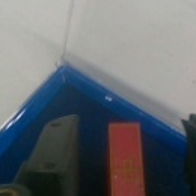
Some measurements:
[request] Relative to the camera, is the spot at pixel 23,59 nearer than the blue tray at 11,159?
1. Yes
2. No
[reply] 2. No
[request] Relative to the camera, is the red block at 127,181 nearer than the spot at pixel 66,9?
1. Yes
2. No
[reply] 1. Yes
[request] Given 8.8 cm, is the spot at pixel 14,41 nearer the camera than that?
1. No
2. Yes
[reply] 1. No
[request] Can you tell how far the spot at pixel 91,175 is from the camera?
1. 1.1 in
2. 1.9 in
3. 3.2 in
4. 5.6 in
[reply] 4. 5.6 in
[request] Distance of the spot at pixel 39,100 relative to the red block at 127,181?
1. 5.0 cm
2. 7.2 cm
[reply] 2. 7.2 cm
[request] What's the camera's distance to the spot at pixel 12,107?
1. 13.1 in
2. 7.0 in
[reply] 2. 7.0 in
